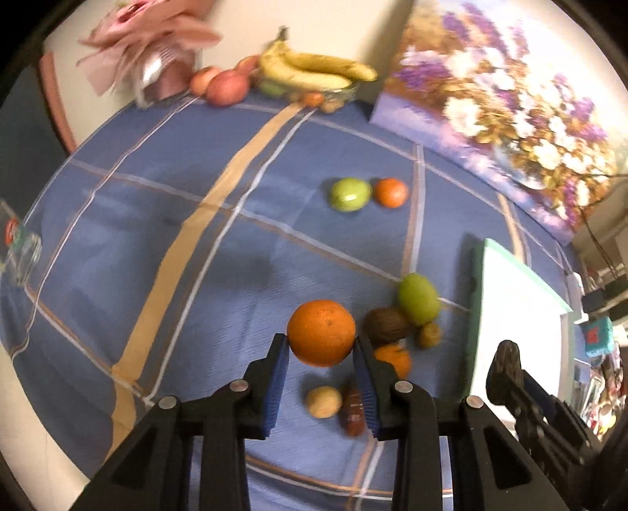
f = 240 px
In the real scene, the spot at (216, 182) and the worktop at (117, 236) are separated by 5.2 inches, point to point.
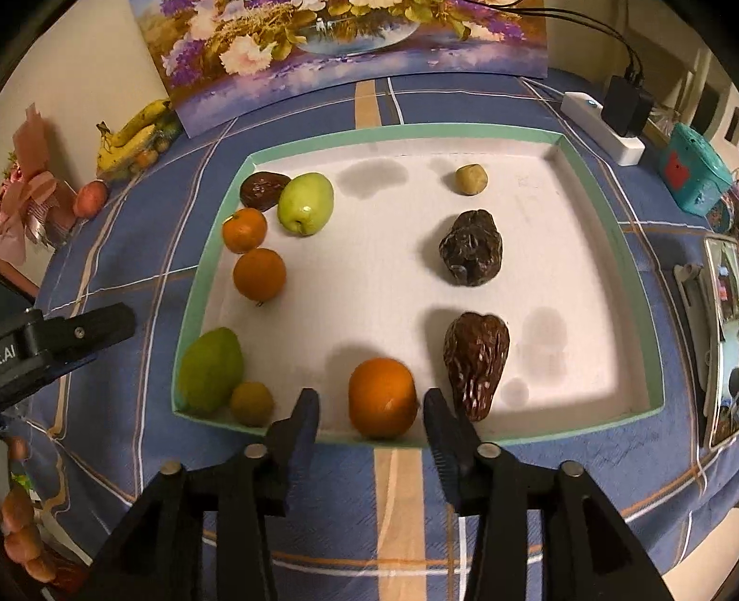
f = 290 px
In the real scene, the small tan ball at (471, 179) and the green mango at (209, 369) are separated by 8.3 inches, point to point.
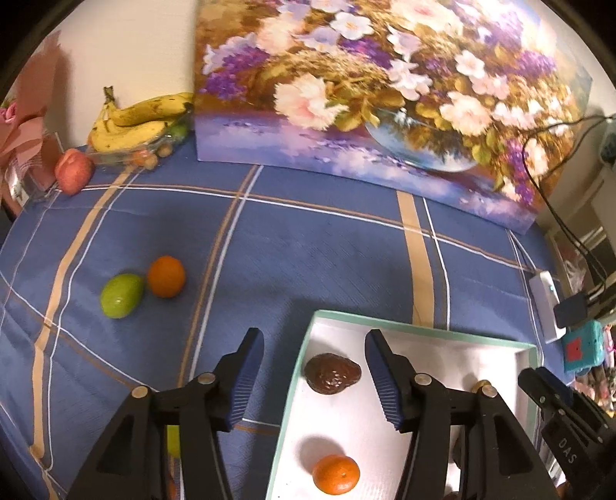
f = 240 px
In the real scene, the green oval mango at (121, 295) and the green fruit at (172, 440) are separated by 5.3 inches, point to point.
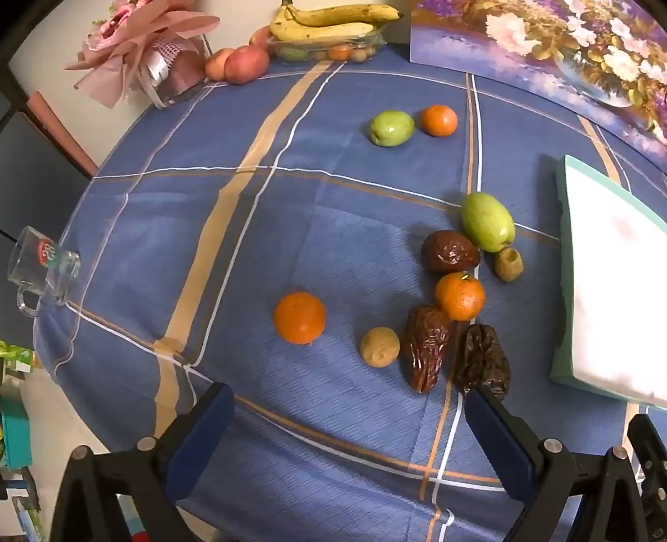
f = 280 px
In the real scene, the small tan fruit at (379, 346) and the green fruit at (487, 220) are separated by 4.7 inches, point to point.
